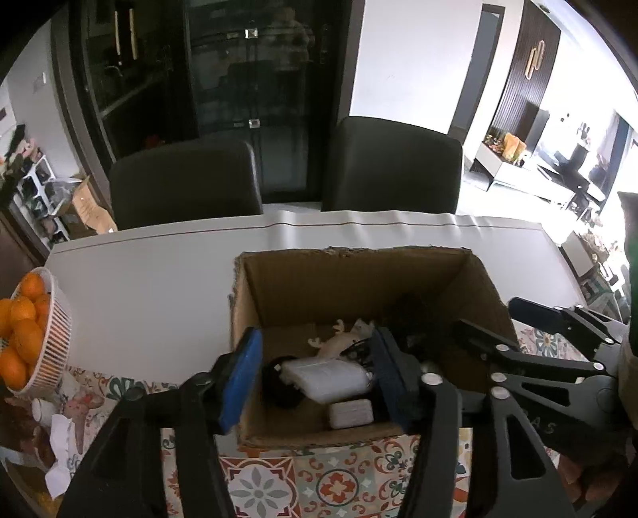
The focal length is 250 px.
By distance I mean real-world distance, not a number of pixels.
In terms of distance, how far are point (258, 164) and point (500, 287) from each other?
4.408ft

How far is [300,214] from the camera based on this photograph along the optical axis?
0.44 metres

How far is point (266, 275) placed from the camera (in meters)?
0.21

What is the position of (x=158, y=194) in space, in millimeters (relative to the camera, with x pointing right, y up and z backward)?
(-329, 159, -416)

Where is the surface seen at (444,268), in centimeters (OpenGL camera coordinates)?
(13.3, 0.2, -23.1)

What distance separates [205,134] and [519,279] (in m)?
1.47

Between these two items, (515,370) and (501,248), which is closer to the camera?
(515,370)

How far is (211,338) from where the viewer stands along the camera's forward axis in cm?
30.0

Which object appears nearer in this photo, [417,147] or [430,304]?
[430,304]

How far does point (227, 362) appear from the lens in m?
0.09

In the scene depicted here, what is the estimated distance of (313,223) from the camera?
1.418ft

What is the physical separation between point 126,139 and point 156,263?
1776 mm

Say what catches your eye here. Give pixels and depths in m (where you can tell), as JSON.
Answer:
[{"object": "patterned cloth", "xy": [263, 486]}, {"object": "white case", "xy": [329, 377]}, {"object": "open cardboard box", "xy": [255, 303]}, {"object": "small grey block", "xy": [351, 414]}, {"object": "white sheet", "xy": [160, 287], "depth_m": 0.335}]

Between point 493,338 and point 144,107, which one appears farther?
point 144,107

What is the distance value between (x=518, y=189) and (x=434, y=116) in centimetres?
186.6

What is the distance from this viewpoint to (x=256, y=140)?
1185 mm

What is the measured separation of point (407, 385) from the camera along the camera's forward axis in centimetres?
7.1

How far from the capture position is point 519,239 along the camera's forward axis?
1.549ft
